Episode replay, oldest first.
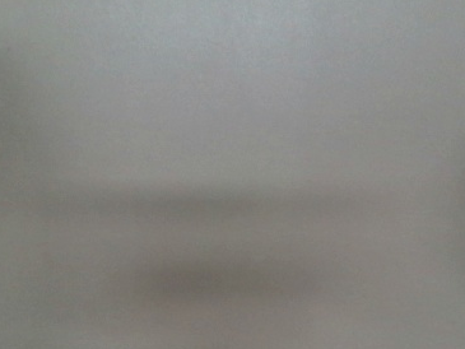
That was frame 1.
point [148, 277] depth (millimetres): 588
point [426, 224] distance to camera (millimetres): 575
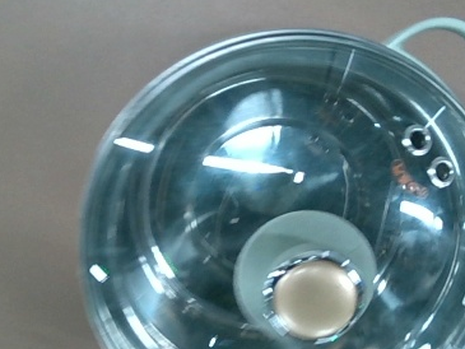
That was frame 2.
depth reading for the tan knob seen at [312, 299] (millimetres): 215
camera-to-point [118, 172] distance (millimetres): 273
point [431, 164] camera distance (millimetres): 274
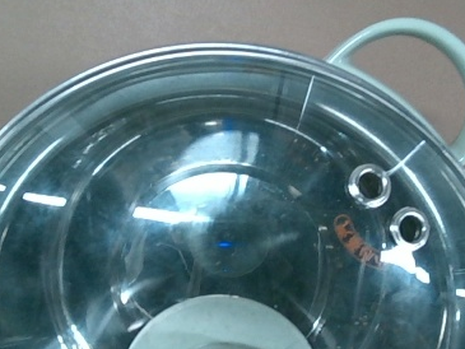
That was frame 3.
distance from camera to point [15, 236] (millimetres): 202
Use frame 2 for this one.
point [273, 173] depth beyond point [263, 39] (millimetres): 94
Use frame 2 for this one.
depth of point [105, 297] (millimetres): 280
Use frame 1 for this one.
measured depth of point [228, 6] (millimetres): 537
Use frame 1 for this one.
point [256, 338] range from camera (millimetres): 600
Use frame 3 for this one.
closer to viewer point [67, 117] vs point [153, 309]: point [67, 117]
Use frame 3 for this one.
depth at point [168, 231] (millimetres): 212
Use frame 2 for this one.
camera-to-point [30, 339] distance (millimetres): 422
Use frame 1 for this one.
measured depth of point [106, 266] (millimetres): 586
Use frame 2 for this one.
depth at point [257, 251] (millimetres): 235
